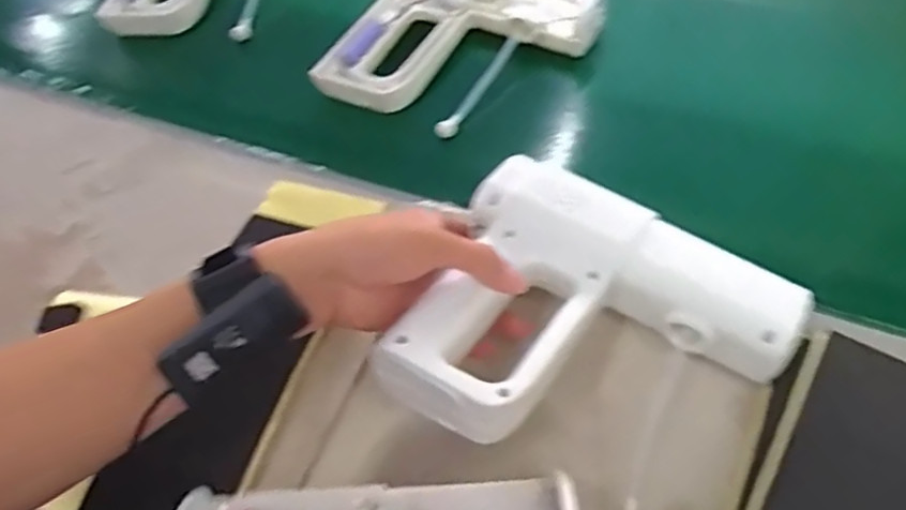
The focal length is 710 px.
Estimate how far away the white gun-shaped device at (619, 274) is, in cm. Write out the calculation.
Endpoints: (471, 199), (790, 361)
Physical size ~ 20.9 cm
Apparent size = sqrt((790 - 471)**2 + (361 - 199)**2) = 358 px
Distance from the camera = focal length * physical size / apparent size = 710 * 20.9 / 358 = 41.4 cm
